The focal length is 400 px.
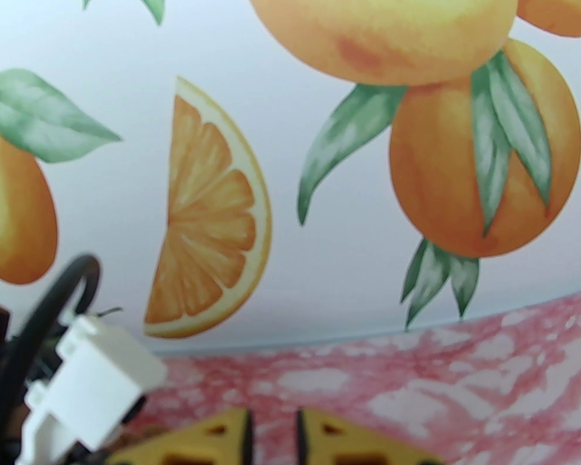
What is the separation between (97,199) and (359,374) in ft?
1.292

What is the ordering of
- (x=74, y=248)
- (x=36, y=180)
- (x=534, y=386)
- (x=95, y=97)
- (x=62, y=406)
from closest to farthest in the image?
(x=62, y=406)
(x=534, y=386)
(x=95, y=97)
(x=36, y=180)
(x=74, y=248)

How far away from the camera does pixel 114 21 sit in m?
0.363

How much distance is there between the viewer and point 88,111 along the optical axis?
0.412m

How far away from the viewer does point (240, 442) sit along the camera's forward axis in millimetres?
69

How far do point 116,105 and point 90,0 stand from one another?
0.140m

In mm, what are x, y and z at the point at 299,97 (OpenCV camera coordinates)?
(10, -141, 396)

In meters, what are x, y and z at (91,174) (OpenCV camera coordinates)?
(-0.252, -0.074, 0.449)

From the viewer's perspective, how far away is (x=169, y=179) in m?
0.447

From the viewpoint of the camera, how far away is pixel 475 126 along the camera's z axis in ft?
1.284

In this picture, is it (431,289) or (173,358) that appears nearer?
(431,289)

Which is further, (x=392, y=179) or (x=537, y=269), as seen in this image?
(x=537, y=269)

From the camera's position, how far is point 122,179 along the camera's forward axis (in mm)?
449

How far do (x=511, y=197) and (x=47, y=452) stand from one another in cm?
50.3

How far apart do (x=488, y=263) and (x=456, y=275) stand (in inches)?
1.90

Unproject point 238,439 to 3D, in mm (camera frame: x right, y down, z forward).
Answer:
(-10, 42, 70)

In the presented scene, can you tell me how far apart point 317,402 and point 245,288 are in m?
0.173

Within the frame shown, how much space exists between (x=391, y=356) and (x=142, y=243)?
1.139ft

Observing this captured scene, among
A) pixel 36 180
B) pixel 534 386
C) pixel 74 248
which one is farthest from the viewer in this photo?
pixel 74 248

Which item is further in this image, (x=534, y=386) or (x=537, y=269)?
(x=537, y=269)

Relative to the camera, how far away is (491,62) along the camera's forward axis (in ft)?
1.173

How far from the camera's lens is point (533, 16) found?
32.4 centimetres

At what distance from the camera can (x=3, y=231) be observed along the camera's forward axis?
49.7 cm
